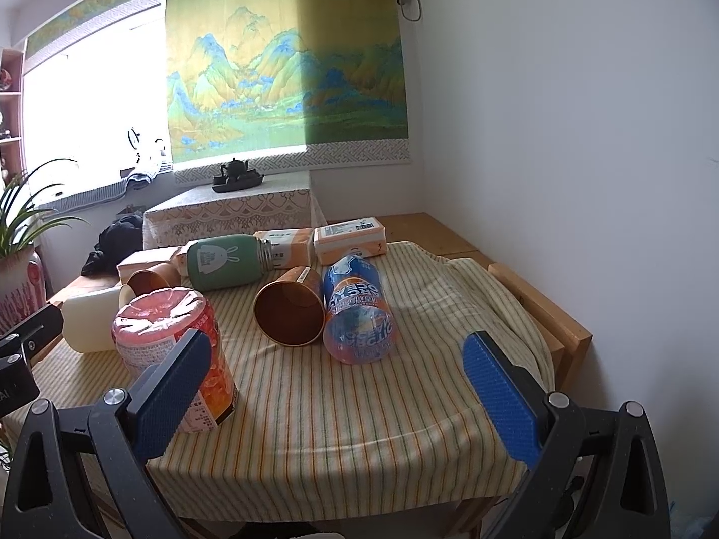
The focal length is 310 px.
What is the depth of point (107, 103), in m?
2.052
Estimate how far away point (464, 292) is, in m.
0.402
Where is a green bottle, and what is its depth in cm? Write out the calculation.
Position in the image: (227, 260)
Edges: (225, 235), (234, 286)
Size in the image = sqrt((234 - 225)^2 + (286 - 235)^2) = 52 px
Real size: about 7.4 cm
Depth = focal length * real size / size in the image = 310 * 7.4 / 52 = 44.1 cm
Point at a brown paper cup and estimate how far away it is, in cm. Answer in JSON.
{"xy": [288, 308], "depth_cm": 32.4}
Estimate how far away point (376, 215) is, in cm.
194.9
